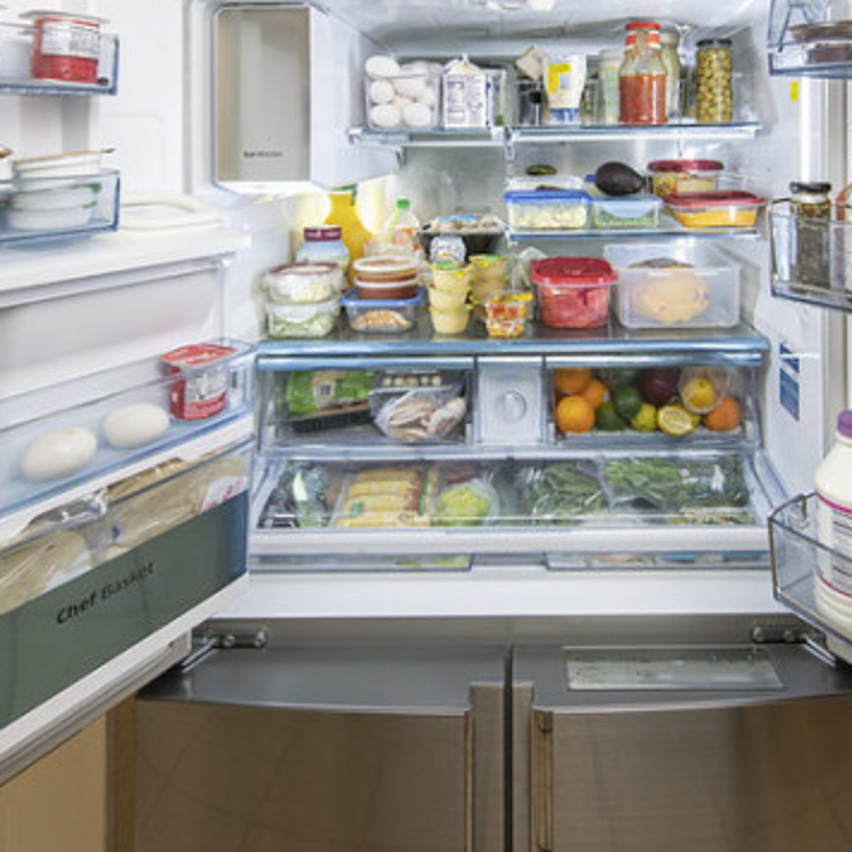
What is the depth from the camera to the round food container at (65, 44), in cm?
107.7
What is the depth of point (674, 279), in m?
1.79
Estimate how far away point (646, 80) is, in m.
1.69
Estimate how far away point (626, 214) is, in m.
1.74
